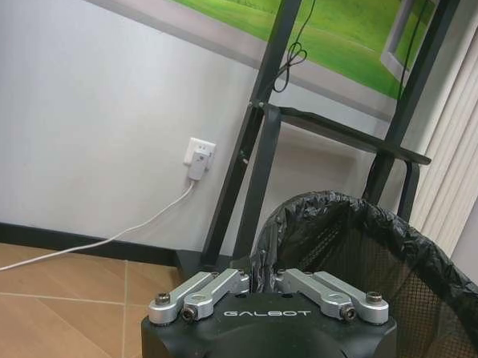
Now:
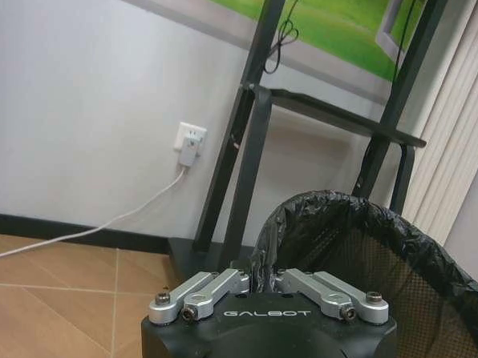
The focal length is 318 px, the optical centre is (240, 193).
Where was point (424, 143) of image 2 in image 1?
[429, 160]
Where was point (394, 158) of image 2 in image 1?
[399, 174]
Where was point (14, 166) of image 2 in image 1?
[29, 179]
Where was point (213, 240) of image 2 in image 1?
[221, 253]
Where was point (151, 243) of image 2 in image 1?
[160, 256]
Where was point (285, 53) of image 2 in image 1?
[293, 72]
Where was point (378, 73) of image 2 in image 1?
[383, 91]
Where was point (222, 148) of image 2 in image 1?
[231, 163]
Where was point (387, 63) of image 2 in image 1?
[392, 82]
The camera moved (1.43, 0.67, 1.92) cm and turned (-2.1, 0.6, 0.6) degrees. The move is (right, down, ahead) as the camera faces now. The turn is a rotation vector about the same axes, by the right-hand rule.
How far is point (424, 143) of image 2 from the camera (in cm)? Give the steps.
In image 1: (429, 160)
Lens distortion: small
Without the rotation = (429, 160) rotated by (2.1, -0.6, -0.6) degrees = (425, 146)
Disparity in y = 146 - 143 = 3 px, too small to triangulate
Depth by eye ≈ 89.6 cm
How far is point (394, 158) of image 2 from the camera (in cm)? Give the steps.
In image 1: (399, 174)
Lens distortion: small
Without the rotation = (399, 174) rotated by (2.1, -0.6, -0.6) degrees = (395, 161)
Disparity in y = 161 - 158 = 3 px, too small to triangulate
Depth by eye ≈ 112.3 cm
